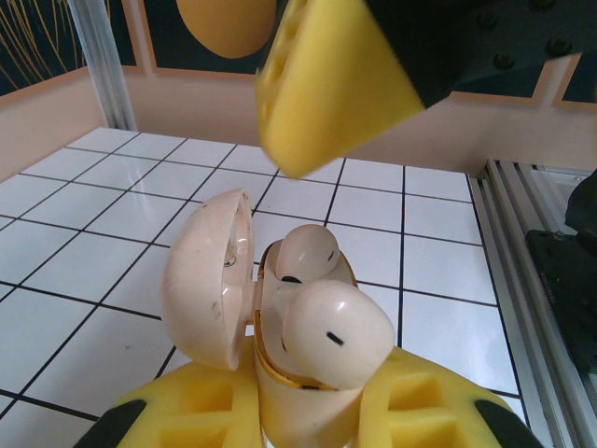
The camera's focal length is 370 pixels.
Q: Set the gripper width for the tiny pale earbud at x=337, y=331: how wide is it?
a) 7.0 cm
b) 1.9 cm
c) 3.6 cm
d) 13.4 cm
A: b
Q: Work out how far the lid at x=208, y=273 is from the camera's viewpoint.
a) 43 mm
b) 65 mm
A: b
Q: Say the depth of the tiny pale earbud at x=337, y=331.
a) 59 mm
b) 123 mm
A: a
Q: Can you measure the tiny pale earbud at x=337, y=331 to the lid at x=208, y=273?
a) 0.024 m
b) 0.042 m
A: a
